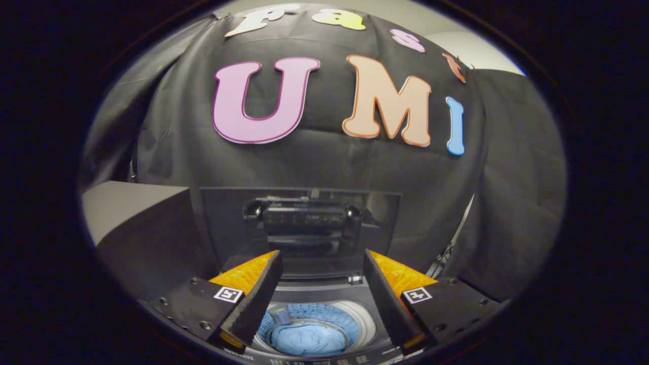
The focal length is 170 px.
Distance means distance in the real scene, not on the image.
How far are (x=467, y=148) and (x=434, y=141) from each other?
25.1 cm

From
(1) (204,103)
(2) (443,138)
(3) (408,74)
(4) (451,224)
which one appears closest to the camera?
(1) (204,103)

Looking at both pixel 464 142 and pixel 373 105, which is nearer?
pixel 373 105

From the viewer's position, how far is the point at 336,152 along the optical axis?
438mm

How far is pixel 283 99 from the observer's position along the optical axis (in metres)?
0.359

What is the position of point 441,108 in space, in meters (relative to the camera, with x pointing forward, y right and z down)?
(0.449, 0.429, -0.354)

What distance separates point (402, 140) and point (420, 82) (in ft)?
0.916

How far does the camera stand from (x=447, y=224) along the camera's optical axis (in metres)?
0.624

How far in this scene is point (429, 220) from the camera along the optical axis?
58.6 centimetres

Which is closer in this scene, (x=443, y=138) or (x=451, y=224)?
(x=443, y=138)

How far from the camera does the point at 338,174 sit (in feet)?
1.515

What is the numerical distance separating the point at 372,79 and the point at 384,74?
0.056 metres

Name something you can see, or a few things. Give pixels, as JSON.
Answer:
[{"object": "dark boxy block", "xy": [144, 228]}, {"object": "washing machine lid", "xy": [300, 225]}]

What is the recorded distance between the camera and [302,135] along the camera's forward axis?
40.7 centimetres

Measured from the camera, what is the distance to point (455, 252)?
2.209ft

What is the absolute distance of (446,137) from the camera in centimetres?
49.1

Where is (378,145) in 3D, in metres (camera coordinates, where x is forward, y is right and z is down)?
(0.451, 0.144, -0.146)

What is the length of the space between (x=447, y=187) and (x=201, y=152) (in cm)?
88.6
